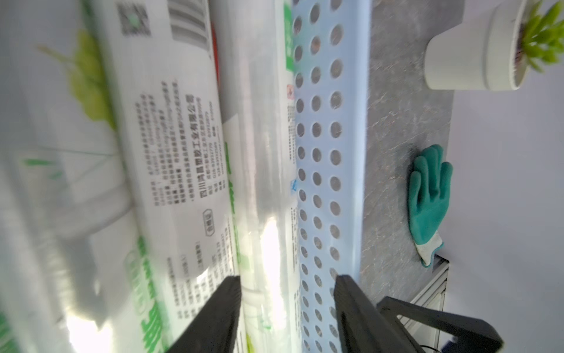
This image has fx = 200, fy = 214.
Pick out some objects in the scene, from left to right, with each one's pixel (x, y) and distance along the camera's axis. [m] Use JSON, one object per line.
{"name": "light blue perforated basket", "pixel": [331, 37], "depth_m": 0.103}
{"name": "green glove", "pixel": [429, 189], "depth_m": 0.311}
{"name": "white plant pot", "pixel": [479, 53], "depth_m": 0.221}

